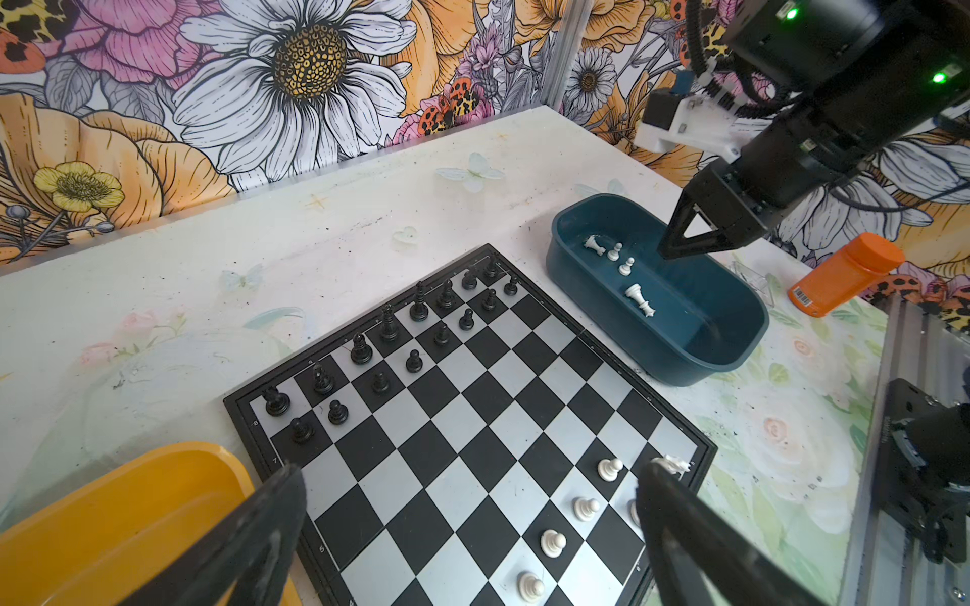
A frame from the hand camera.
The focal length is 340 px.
Q1. What is the yellow tray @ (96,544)'s position relative to the fingertips, in the tool frame?
A1. left 9.5 inches, down 5.8 inches, forward 2.7 inches

Q2. From the tips of the fingers, how far forward along the approach axis is the board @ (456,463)?
A2. 5.2 inches

Q3. from the fingertips, is the white pawn @ (608,468) under 20 inches away
A3. yep

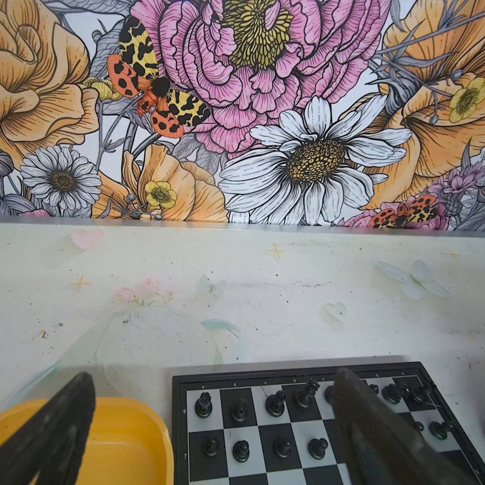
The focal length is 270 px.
Q4. What is the yellow tray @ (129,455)'s position relative to the fingertips, in the tool frame?
A4. left 3.1 inches, down 8.0 inches, forward 3.2 inches

Q5. From the tips of the fingers, how far forward along the approach axis is the board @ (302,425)?
A5. 4.3 inches

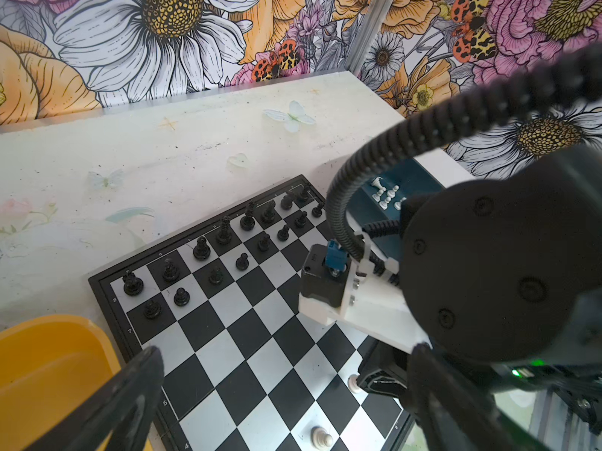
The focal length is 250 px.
Q6. What is the yellow tray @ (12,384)'s position relative to the fingertips, in the tool frame?
A6. left 9.1 inches, down 5.0 inches, forward 2.9 inches

Q7. From the tips of the fingers, how far forward along the approach axis is the board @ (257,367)?
A7. 4.3 inches

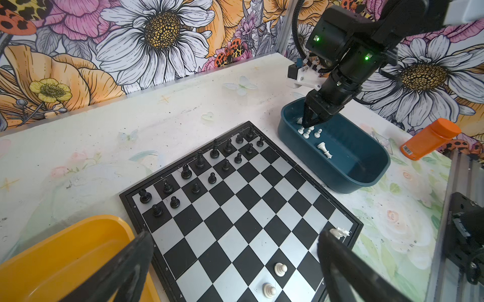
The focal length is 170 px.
Q8. What is the yellow tray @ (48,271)'s position relative to the fingertips, in the tool frame?
A8. left 9.5 inches, down 5.9 inches, forward 2.8 inches

Q9. From the tips of the fingers, how far forward along the approach axis is the white pawn @ (279,267)?
A9. 3.5 inches

